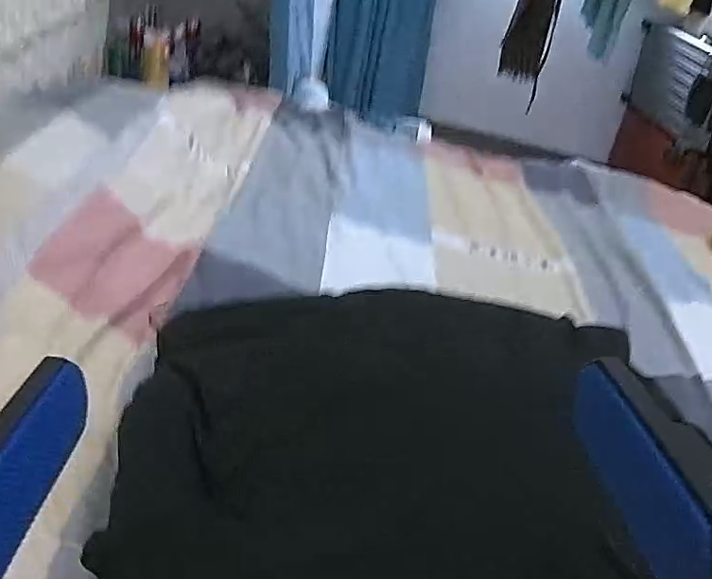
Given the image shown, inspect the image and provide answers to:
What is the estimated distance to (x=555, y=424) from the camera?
16.43 inches

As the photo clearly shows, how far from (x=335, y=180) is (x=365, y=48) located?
147.5cm

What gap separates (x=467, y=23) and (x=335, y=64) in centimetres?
59.3

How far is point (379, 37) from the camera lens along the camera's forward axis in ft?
7.134

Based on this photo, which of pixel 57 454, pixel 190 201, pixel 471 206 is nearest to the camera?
pixel 57 454

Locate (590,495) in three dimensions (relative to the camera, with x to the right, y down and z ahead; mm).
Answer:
(169, 154, 381)

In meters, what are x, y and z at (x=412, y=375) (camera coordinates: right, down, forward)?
(0.042, 0.065, 0.432)

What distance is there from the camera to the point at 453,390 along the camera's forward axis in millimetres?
425

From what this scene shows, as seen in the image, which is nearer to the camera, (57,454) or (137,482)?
(57,454)

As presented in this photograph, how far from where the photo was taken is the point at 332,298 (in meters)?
0.530

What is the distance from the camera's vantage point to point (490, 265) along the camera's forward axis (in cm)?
86.8

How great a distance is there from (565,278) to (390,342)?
50.1 cm

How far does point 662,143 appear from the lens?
2046mm

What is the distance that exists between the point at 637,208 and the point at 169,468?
1045mm

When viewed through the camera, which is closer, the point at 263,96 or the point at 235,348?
the point at 235,348

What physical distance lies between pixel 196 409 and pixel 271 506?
0.322ft

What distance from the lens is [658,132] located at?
2075 mm

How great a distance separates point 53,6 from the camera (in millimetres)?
866

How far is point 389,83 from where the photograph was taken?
231.0cm

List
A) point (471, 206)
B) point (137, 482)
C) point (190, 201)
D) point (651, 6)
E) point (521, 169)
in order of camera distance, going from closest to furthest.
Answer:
point (137, 482) → point (190, 201) → point (471, 206) → point (521, 169) → point (651, 6)

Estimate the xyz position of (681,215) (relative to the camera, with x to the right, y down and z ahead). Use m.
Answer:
(0.706, -0.135, 1.113)

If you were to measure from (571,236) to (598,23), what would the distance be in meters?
1.211

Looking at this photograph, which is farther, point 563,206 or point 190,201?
point 563,206
